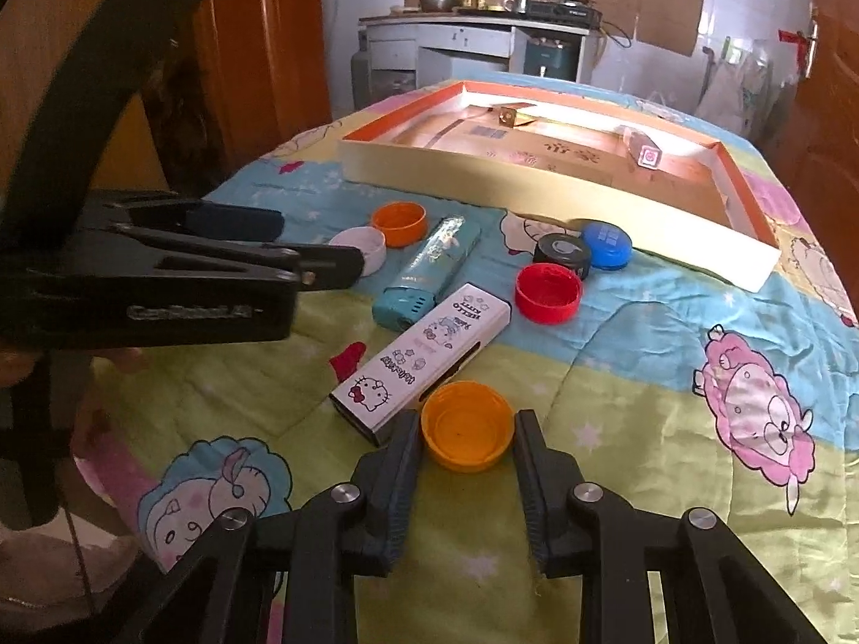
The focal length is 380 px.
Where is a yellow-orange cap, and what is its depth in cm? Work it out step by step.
Position in the image: (469, 433)
Endpoints: (467, 380), (467, 472)
Size in pixels = 472 - 380 = 92 px
Real size: about 3.0 cm
Depth = focal length * real size / size in pixels = 380 * 3.0 / 92 = 12.4 cm
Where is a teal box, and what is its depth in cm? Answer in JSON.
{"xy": [426, 271], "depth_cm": 17.3}
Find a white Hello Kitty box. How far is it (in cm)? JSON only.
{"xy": [421, 354], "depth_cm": 13.9}
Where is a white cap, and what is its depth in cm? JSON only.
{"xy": [375, 252], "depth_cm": 18.2}
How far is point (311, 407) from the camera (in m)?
0.133
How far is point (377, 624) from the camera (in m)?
0.081
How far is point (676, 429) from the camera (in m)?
0.127
